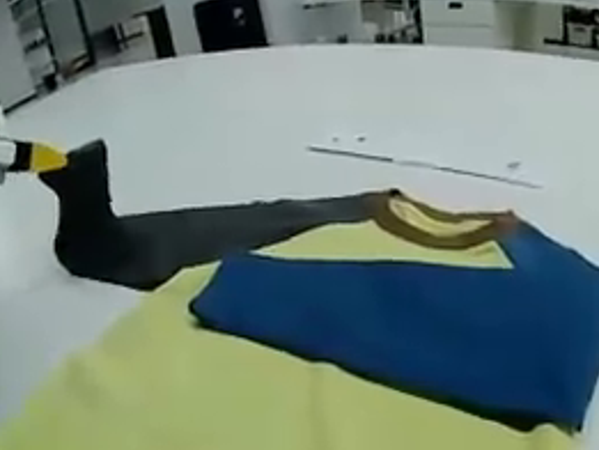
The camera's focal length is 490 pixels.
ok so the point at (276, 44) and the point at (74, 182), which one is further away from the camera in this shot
the point at (276, 44)

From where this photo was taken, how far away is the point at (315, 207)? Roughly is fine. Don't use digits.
forty-eight centimetres

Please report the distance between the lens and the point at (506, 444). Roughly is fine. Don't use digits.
twenty-two centimetres

